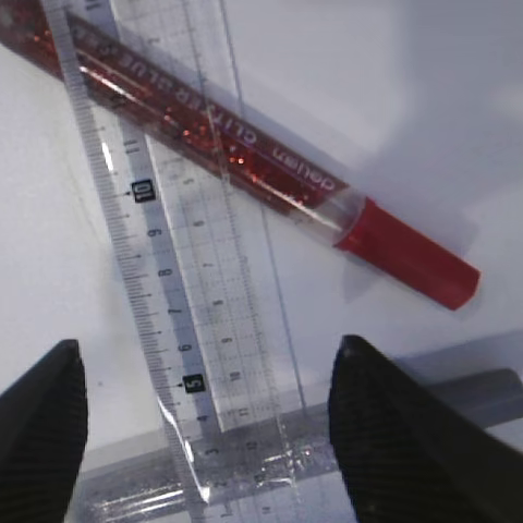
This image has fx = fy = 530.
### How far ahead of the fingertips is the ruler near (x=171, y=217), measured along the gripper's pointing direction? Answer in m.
about 0.014 m

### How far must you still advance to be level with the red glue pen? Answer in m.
about 0.017 m

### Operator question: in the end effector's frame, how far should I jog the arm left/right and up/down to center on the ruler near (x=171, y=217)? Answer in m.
left 0.008 m / up 0.027 m

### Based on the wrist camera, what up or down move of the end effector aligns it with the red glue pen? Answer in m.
up 0.046 m

